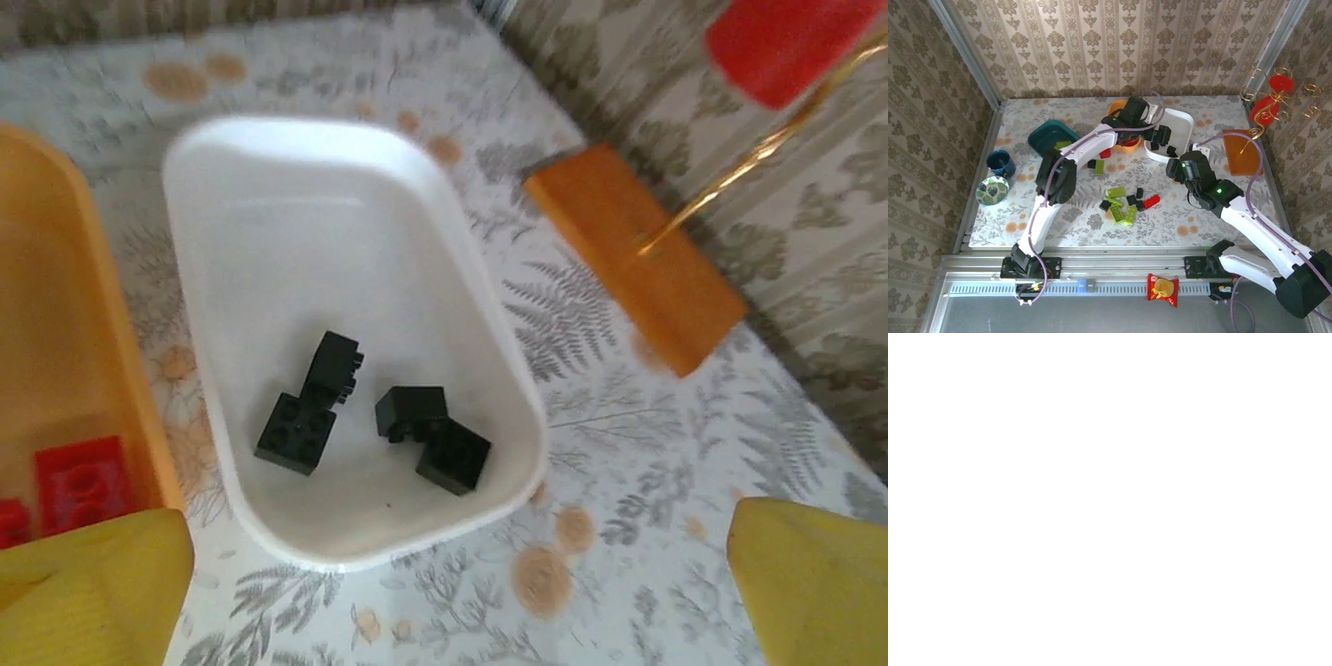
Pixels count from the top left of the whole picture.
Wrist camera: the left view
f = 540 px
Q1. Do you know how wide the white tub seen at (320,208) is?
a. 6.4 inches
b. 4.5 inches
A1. a.

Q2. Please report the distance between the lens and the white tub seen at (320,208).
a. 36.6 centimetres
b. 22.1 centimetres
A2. a.

